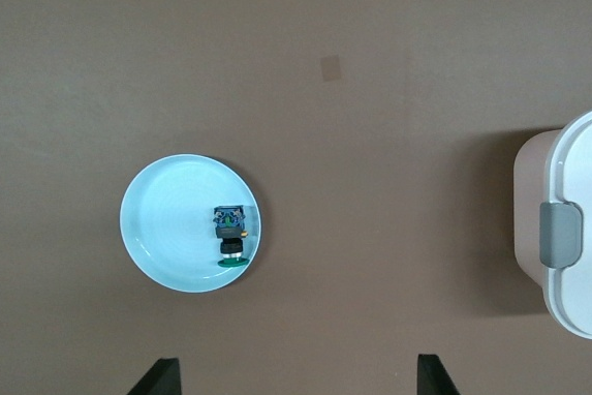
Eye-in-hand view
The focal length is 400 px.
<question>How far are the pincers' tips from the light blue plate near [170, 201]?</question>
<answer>That's about 43 centimetres.</answer>
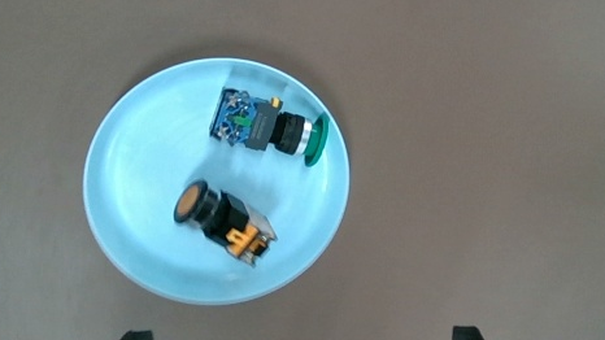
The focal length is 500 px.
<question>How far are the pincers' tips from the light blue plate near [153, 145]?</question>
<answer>That's about 23 centimetres.</answer>
